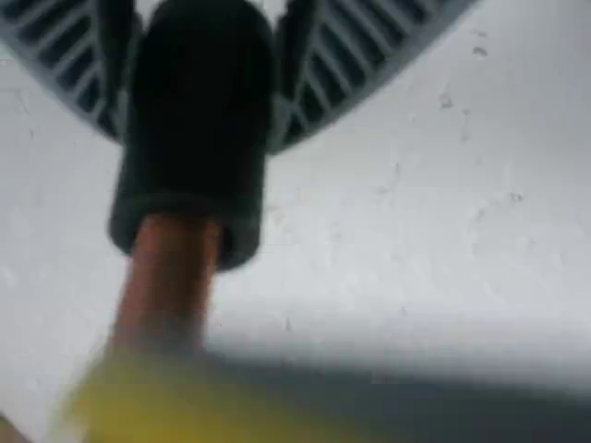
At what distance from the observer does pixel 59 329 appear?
9.50 inches

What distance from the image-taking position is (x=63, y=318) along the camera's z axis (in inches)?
9.50

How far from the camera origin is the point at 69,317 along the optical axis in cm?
24.1

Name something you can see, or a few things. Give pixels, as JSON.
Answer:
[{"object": "rigid black cylindrical sleeve", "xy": [194, 147]}]
